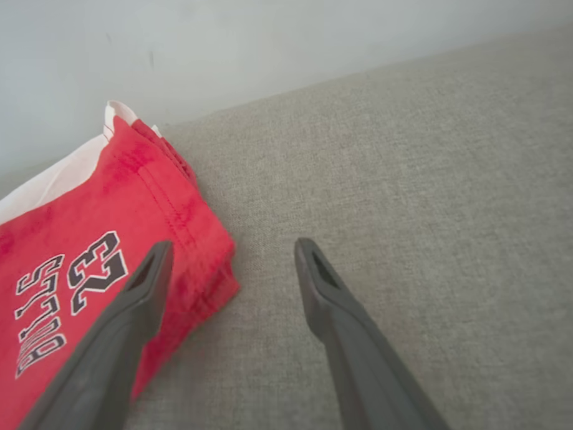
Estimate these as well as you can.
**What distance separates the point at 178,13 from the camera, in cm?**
25.8cm.

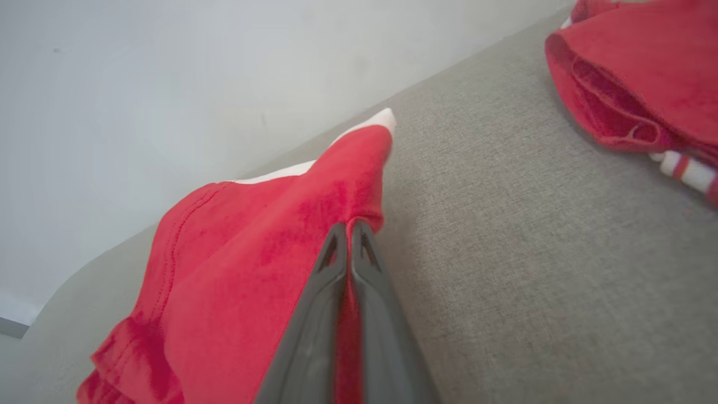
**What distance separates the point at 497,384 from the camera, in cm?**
9.7cm.

